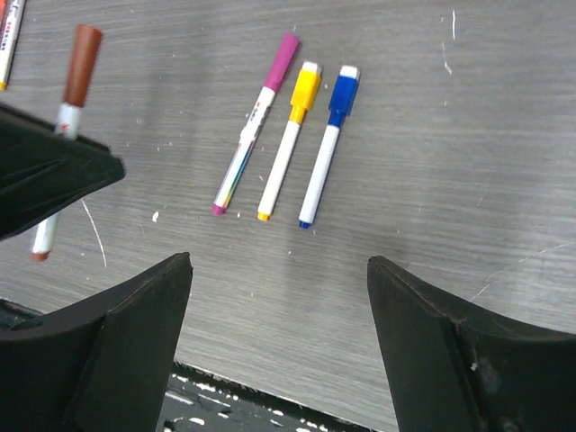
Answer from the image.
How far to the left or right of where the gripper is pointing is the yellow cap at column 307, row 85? 1.8 centimetres to the right
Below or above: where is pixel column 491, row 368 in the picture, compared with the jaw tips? below
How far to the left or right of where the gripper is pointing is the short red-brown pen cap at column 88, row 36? 9.7 centimetres to the left
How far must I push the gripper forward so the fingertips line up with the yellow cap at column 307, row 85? 14.0 centimetres
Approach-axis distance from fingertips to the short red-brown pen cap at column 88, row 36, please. 10.5 centimetres
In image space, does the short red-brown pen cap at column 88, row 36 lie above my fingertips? yes
